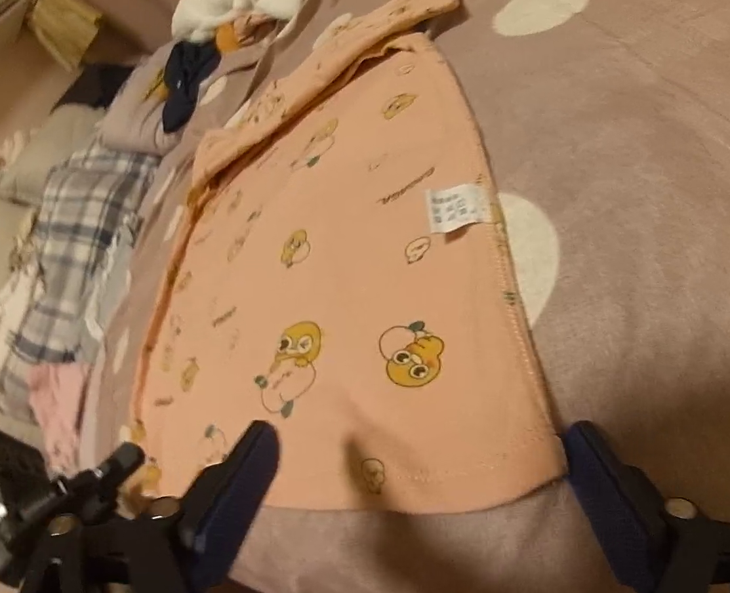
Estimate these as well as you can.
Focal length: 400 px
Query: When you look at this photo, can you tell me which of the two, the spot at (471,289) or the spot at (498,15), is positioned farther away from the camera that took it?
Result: The spot at (498,15)
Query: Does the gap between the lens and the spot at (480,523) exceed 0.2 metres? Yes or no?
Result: No
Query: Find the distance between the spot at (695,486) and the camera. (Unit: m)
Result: Around 0.067 metres
